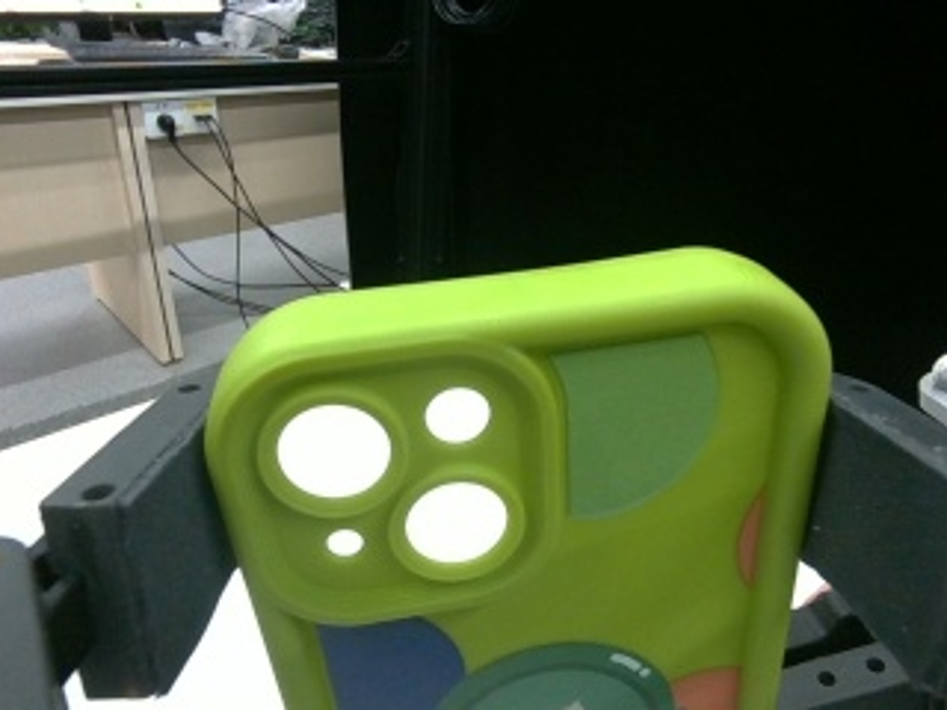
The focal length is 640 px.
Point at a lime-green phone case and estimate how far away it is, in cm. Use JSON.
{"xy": [513, 445], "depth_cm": 8.1}
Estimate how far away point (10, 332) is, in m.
1.859
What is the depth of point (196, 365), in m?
1.713
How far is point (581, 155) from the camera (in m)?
1.186
